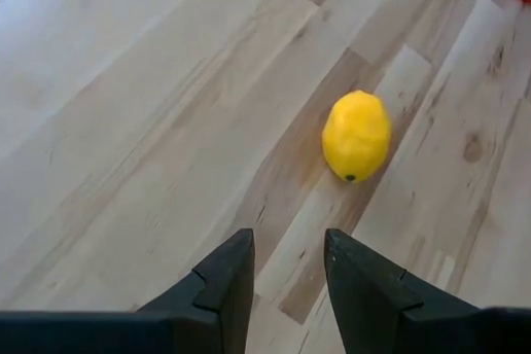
1. How far off is the lemon from whoever took this picture?
Around 228 mm.
2. Tell me which way, left or right, the TCP should go for the lemon.
Right.
3. In the camera's picture, would you move the gripper up or down to point at the lemon?
Up.
